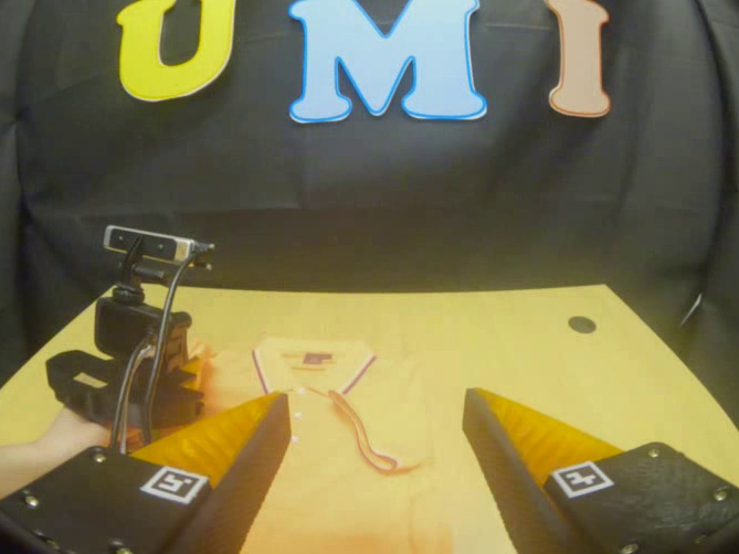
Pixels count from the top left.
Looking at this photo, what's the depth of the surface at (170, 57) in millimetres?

467 millimetres

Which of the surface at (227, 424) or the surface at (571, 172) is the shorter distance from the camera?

the surface at (227, 424)

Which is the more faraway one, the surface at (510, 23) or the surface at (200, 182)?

the surface at (200, 182)

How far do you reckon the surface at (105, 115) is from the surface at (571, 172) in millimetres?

979 millimetres

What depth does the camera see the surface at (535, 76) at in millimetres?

462 millimetres

